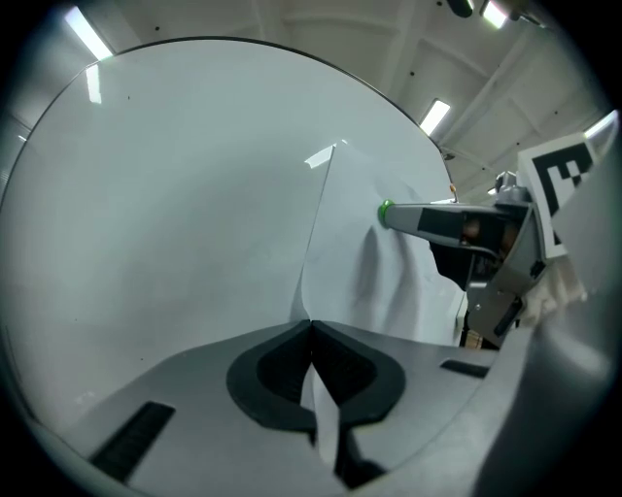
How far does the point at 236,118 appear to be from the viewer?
0.108 meters

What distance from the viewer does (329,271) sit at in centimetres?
12.9

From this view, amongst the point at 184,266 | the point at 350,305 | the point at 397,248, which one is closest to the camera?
the point at 184,266

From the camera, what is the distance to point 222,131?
102mm

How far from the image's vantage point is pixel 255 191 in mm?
107

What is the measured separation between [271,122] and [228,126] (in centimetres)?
4.4

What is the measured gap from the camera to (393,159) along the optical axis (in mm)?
201

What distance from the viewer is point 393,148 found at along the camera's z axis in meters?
0.212

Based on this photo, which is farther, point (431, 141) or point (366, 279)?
point (431, 141)

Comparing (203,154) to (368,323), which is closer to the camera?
(203,154)

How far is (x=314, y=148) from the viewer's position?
0.138 m

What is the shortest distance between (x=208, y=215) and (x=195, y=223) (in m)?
0.011

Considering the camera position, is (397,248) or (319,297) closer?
(319,297)

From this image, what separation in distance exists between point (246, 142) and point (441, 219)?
0.599ft

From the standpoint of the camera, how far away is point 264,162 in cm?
11.4

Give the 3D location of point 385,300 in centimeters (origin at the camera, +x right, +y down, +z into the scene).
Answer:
(8.2, 5.9, 14.8)

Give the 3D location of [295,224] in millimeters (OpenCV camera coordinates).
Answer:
(-13, -19, 117)

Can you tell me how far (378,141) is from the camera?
19.5cm

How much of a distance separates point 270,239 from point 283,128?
0.395 ft

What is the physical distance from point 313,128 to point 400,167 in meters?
0.162

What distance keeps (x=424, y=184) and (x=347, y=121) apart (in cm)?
19.5

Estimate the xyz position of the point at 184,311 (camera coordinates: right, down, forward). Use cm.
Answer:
(-8.5, 4.3, 7.6)

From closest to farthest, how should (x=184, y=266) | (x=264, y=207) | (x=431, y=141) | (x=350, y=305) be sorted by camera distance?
(x=184, y=266) < (x=264, y=207) < (x=350, y=305) < (x=431, y=141)
